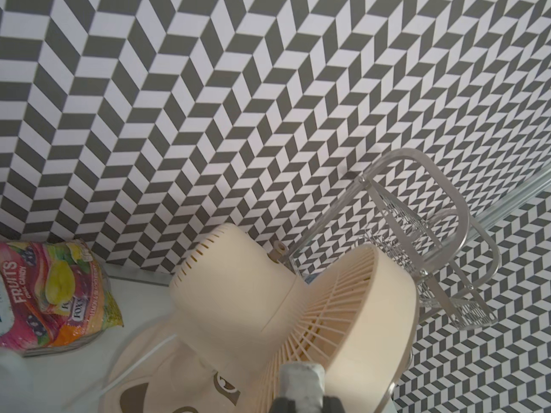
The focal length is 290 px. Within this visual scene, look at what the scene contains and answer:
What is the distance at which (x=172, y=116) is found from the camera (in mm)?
317

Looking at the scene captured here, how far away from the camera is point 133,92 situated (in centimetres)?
28.8

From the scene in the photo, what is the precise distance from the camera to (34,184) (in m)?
0.317

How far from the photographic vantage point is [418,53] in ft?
1.191

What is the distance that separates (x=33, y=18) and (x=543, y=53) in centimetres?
61.1

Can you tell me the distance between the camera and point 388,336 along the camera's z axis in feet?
0.654

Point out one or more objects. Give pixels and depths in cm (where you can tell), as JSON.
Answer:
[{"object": "candy bag", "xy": [11, 296], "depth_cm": 29.8}, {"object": "white plug", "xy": [301, 378]}]

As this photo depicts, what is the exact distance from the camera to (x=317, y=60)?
12.92 inches

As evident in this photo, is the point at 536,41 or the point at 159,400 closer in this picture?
the point at 159,400

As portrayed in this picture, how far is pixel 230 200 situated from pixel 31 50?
25.9cm

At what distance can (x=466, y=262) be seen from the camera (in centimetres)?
78.1

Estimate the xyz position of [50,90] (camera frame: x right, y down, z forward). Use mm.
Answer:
(-201, -96, 263)

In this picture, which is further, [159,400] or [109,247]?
[109,247]

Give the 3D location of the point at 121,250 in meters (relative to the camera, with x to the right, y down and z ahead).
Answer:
(-0.233, 0.065, 0.430)

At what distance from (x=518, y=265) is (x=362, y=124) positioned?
0.611 metres

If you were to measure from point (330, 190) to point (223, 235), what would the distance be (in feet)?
0.885

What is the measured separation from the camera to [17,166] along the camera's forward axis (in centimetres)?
29.8

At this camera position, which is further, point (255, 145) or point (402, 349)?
point (255, 145)
